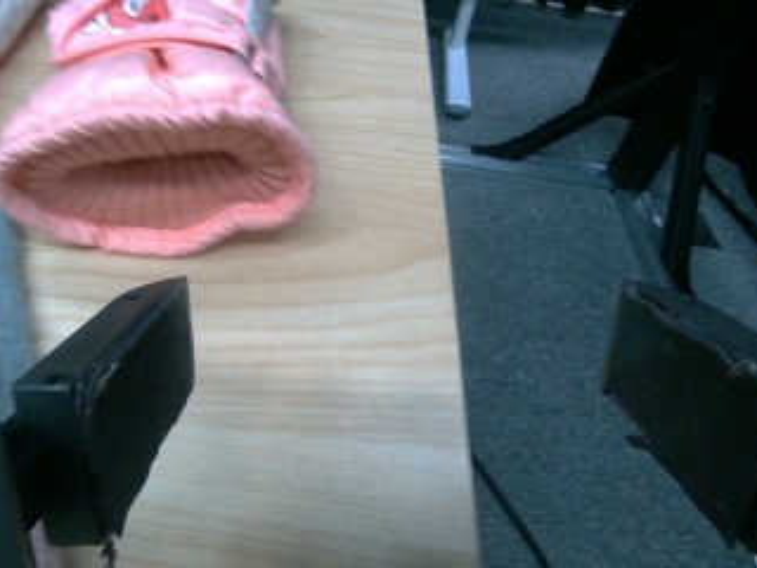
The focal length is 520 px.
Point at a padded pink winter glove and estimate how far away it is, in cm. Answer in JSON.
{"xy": [150, 159], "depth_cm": 16.5}
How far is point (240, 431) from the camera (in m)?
0.143
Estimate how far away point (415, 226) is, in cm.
20.3
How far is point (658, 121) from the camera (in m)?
1.096
